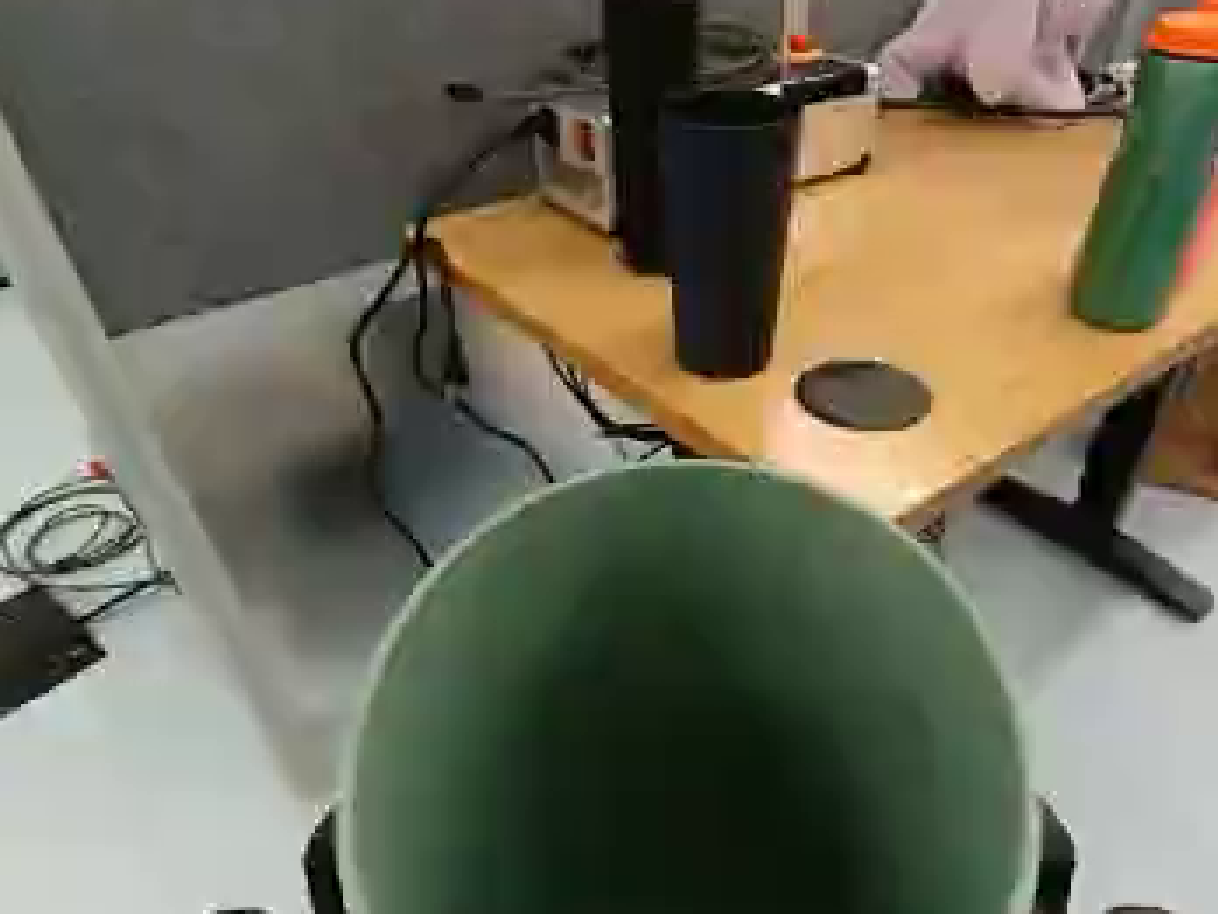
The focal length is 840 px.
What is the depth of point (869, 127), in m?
0.894
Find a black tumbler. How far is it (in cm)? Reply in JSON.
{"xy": [729, 232], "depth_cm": 50.6}
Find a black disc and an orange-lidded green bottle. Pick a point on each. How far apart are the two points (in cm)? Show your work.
Black disc: at (866, 397), depth: about 55.5 cm
Orange-lidded green bottle: at (1167, 180), depth: about 55.8 cm
Difference across the image: about 25.1 cm
Depth difference = 55.8 - 55.5 = 0.3 cm
Straight-line distance = sqrt(difference across the image^2 + depth difference^2) = sqrt(25.1^2 + 0.3^2) = 25.1 cm
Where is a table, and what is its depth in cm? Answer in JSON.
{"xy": [964, 194], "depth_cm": 86.3}
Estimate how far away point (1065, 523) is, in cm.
147.6
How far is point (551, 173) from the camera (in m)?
0.800
